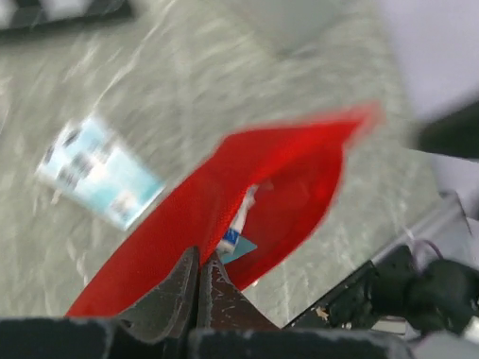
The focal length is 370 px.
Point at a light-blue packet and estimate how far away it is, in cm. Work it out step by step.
Pixel: (86, 162)
Opposite edges: (76, 200), (125, 147)
Size in the image = √((125 - 76)² + (200 - 147)²) = 72 px
Real size ≈ 7.2 cm
Distance = focal length × real size / size in the image = 370 × 7.2 / 72 = 37.0 cm
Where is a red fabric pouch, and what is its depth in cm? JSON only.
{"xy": [311, 167], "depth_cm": 18.7}
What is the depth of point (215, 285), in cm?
10.1
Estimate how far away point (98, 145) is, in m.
0.366
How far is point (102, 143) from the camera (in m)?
0.368
